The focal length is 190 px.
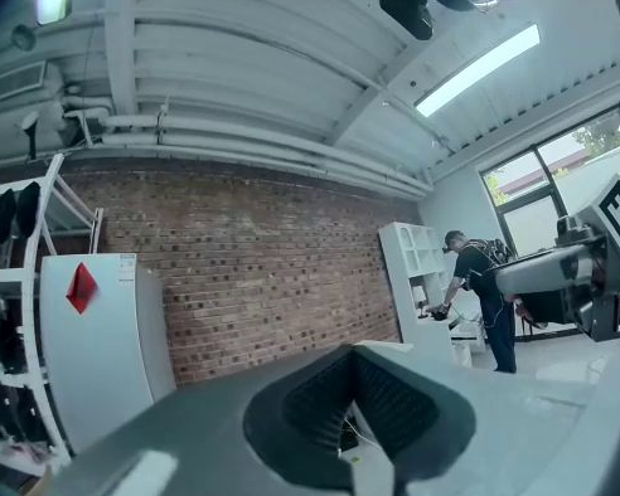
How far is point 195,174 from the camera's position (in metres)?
1.505

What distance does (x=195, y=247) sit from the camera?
1358mm

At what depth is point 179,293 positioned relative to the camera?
122.0 cm

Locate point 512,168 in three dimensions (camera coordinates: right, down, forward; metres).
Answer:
(2.766, -1.183, 1.635)

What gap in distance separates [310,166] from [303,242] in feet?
2.514

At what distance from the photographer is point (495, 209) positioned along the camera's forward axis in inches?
72.59

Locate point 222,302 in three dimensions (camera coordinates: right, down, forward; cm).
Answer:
(-63.8, 38.7, 132.5)

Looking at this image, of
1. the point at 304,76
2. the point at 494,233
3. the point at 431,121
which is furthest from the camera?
the point at 494,233

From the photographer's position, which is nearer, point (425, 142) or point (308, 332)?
point (308, 332)

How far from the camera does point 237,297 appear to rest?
4.530 ft

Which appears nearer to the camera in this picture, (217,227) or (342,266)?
(217,227)

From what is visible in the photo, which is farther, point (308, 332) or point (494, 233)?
point (494, 233)

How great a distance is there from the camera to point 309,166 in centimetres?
182.4

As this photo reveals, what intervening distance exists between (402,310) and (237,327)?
1623 millimetres

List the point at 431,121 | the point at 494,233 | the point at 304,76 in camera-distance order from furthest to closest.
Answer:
the point at 494,233
the point at 431,121
the point at 304,76

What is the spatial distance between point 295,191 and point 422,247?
1.630 meters

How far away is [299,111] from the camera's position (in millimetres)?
1590

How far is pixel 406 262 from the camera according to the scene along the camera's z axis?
1.831 meters

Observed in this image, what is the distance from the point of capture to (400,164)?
95.95 inches

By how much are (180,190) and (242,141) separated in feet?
2.072

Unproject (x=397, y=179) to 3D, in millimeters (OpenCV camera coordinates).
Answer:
(1117, -916, 2226)

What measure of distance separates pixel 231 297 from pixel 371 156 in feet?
7.460

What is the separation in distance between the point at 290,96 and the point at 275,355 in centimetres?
213.1
